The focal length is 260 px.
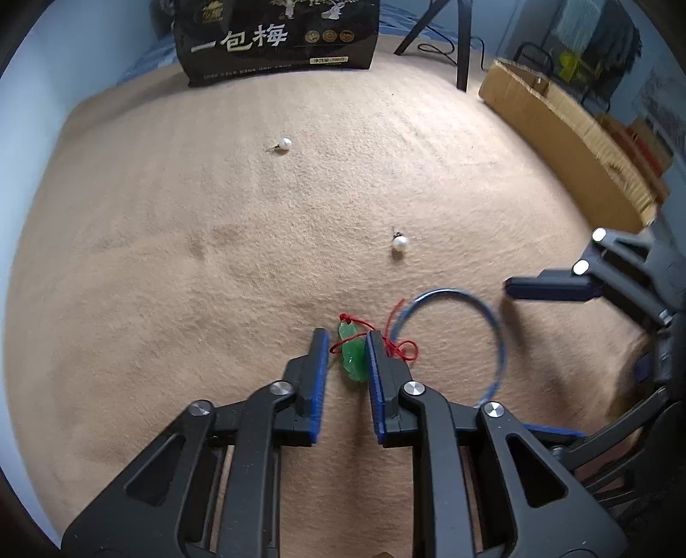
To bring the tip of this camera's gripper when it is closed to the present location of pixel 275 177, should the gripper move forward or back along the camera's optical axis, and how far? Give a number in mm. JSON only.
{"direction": "forward", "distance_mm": 31}

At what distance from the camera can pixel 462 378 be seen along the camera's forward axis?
119mm

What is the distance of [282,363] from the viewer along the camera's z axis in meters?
0.12

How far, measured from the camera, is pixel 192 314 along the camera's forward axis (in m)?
0.12

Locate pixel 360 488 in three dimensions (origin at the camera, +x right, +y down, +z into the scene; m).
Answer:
(0.008, 0.102, 0.093)

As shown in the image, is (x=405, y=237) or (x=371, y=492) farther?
(x=405, y=237)

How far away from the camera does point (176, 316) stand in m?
0.12

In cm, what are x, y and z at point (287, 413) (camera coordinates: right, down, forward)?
(-1.7, 4.3, 7.0)

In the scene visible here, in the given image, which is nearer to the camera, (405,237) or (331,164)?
(405,237)

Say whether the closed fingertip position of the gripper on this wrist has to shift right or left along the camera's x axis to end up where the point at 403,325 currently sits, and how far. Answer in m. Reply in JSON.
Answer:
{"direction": "right", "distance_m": 0.030}

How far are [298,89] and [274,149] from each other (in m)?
0.10

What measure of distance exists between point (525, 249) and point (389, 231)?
103 millimetres

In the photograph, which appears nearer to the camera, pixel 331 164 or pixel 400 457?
pixel 400 457

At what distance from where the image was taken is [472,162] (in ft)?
0.62

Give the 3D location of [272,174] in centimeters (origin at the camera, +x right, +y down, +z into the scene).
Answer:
(-4.7, -6.3, 16.2)

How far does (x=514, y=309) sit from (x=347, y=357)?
0.11 meters

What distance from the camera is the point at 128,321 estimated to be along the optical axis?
111 mm

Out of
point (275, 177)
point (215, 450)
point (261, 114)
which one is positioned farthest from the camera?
point (261, 114)

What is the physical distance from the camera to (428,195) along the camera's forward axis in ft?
0.54

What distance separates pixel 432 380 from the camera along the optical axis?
118 millimetres

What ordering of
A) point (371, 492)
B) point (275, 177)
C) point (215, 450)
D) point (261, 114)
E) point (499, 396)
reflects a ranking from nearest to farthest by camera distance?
point (215, 450)
point (371, 492)
point (499, 396)
point (275, 177)
point (261, 114)

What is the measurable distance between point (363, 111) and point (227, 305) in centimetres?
19.4

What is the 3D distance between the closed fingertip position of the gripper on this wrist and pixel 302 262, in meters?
0.04

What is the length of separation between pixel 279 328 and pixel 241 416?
0.199ft

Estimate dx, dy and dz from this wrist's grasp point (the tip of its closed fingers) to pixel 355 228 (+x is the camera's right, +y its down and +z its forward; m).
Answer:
(0.007, -0.058, 0.018)

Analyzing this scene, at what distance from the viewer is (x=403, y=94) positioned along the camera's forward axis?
23.0 centimetres
